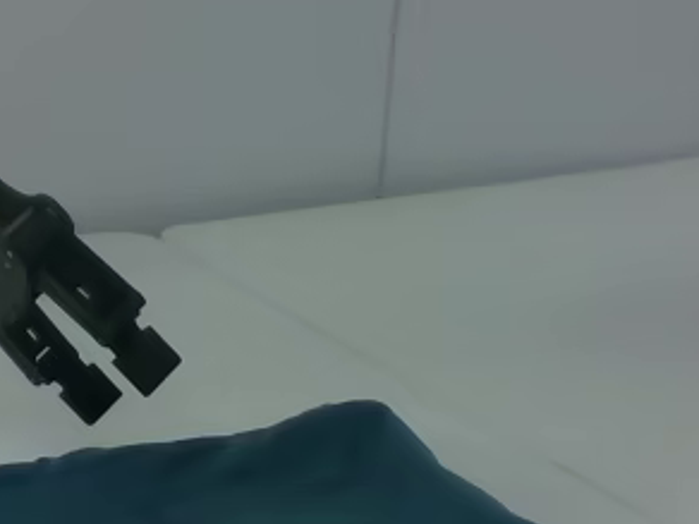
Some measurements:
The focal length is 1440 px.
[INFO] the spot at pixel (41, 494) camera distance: 59.8 cm
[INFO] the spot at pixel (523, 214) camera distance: 111.2 cm
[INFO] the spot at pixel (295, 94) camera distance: 107.3 cm
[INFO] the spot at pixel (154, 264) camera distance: 93.7 cm
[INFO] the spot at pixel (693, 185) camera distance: 122.5 cm
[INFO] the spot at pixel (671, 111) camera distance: 127.4 cm
